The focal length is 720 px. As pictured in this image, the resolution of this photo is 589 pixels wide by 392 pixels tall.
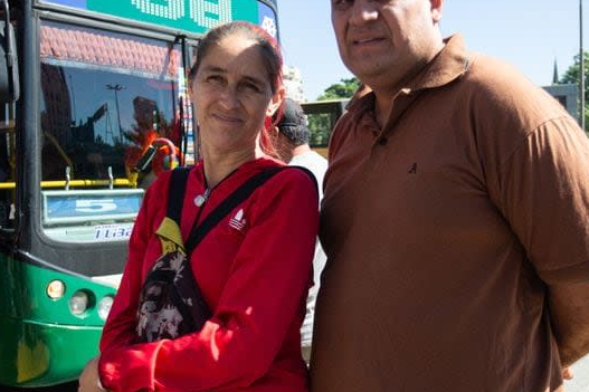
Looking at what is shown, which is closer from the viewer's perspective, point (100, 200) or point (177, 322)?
point (177, 322)

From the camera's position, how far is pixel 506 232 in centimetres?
148

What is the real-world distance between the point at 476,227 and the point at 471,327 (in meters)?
0.21

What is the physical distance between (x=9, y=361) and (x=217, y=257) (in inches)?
128

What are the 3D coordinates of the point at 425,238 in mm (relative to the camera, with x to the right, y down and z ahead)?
(272, 89, 1483)

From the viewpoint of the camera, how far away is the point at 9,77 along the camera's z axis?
14.1ft

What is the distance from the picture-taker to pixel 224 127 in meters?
1.82

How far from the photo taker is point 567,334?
5.23ft

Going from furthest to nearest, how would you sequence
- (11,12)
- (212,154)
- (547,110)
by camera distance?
(11,12) > (212,154) > (547,110)

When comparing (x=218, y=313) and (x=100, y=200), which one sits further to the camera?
(x=100, y=200)

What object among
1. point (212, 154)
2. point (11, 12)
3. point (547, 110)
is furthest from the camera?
point (11, 12)

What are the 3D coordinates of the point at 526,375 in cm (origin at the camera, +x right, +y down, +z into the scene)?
(49, 38, 149)

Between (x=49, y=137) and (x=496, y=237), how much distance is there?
3.75 meters

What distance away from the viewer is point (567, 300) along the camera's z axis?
4.95 ft

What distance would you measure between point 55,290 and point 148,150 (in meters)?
1.29

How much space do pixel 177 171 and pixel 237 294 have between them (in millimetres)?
518

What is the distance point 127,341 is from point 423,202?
0.81 meters

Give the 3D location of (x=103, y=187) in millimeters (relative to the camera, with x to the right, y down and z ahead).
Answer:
(-1310, -62, 5048)

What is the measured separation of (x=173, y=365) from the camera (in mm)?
1523

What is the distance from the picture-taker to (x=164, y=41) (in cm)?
529

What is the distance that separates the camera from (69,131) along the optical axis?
478 cm

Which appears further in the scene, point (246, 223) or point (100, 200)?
point (100, 200)

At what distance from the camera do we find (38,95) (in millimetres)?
4532
